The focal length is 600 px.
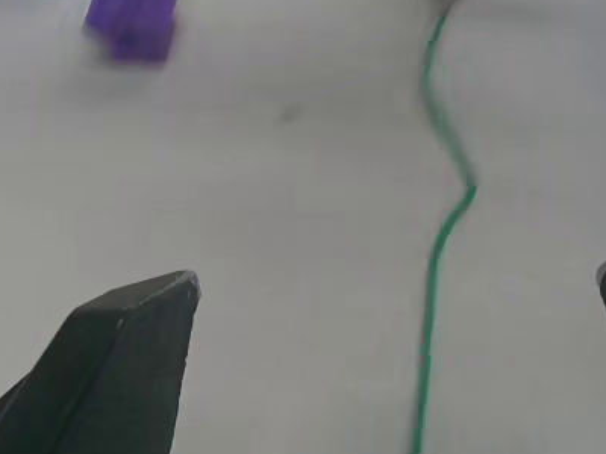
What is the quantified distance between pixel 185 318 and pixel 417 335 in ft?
0.343

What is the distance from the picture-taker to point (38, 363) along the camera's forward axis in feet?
0.223

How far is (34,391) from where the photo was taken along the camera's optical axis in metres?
0.065

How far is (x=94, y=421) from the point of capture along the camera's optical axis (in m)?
0.065

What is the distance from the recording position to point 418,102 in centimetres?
24.4

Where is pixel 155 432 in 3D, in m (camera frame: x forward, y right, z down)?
(0.081, -0.020, 0.027)

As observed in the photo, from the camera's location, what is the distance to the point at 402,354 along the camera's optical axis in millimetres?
182

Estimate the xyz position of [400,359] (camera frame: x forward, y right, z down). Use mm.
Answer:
(181, 30, 40)

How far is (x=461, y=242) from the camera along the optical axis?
20.6 centimetres

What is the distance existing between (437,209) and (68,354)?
0.165 metres

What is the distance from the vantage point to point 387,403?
0.571 ft

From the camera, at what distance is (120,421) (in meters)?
0.070

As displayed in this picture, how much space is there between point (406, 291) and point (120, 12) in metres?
0.163

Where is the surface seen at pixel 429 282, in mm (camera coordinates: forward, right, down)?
(196, 42, 18)

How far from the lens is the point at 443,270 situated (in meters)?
0.199
